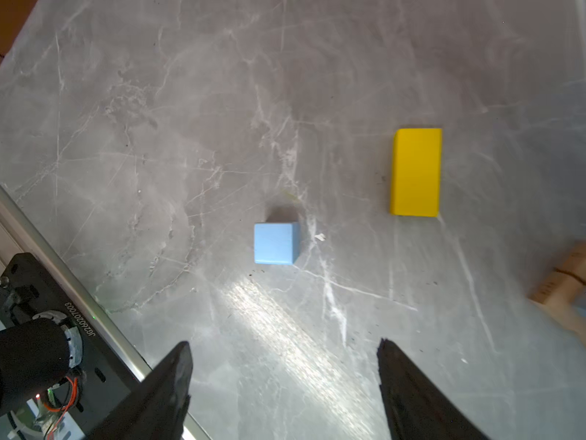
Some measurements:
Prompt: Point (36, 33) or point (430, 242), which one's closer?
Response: Point (430, 242).

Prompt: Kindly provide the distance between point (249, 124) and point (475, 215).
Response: 19.5 cm.

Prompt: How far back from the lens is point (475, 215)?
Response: 19.0 cm.

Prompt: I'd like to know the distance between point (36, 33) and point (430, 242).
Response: 45.3 cm.

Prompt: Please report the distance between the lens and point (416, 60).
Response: 19.6 cm.

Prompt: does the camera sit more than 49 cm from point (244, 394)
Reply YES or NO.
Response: NO.

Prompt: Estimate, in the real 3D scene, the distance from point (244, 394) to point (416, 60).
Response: 30.0 cm.

